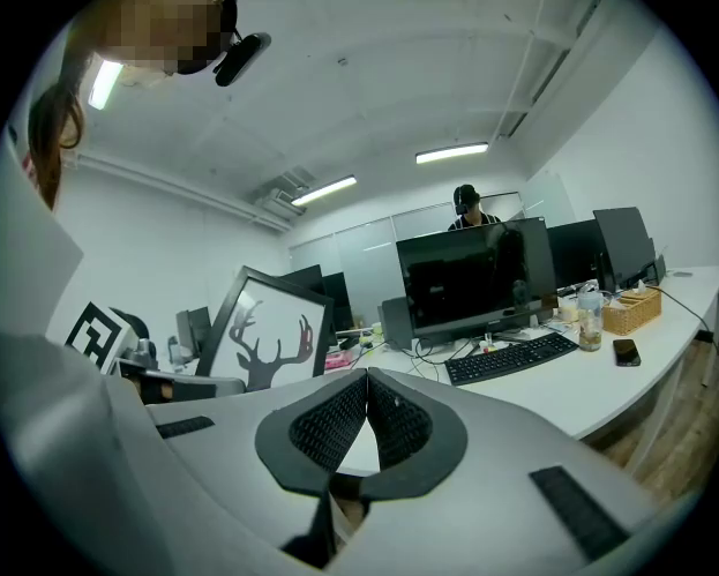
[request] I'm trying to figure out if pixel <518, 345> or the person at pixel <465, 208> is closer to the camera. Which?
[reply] pixel <518, 345>
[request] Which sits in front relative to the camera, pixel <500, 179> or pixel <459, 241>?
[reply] pixel <459, 241>
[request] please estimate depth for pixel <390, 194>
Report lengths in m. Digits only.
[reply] 3.06
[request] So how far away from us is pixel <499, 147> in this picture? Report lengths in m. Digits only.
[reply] 2.32
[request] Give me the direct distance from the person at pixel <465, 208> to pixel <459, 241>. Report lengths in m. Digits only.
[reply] 0.75
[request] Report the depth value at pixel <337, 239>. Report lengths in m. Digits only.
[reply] 3.40
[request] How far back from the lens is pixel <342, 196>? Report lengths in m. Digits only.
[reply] 3.32
